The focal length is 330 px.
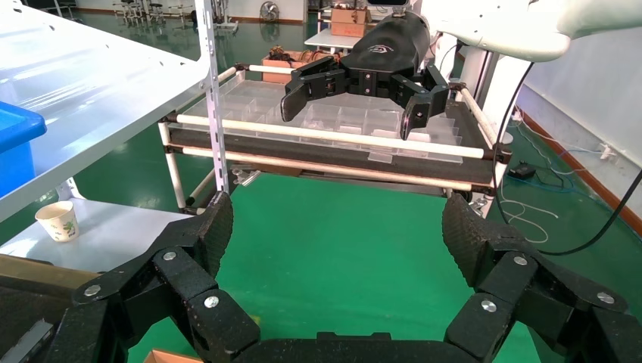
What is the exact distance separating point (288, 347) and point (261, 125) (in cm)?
98.3

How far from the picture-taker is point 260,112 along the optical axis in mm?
1182

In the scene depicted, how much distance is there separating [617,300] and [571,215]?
250.5 cm

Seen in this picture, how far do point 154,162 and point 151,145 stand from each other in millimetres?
253

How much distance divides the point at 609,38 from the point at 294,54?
88.29 inches

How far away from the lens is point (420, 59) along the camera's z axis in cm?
33.2

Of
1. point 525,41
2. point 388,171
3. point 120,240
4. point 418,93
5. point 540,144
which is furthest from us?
point 540,144

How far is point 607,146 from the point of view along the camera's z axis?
2206 mm

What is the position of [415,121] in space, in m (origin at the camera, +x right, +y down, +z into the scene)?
(0.076, -0.052, 0.266)

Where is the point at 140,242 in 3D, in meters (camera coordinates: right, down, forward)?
(-0.433, 0.136, 0.782)

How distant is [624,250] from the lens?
1.84 m

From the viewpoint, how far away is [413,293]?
0.56 metres

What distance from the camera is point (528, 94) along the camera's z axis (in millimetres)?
3207

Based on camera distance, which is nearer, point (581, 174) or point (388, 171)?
point (388, 171)

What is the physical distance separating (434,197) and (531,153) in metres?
2.50

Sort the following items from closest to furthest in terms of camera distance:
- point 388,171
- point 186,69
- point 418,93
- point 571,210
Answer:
point 418,93 < point 186,69 < point 388,171 < point 571,210

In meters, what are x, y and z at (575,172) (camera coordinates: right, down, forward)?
(1.923, -0.102, 2.470)

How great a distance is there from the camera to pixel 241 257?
1.992 ft

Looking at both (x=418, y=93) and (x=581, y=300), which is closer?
(x=581, y=300)

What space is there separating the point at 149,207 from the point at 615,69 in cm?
311.8

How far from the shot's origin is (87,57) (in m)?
0.59

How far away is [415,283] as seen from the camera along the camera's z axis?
573mm

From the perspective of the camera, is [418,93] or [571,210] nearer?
[418,93]
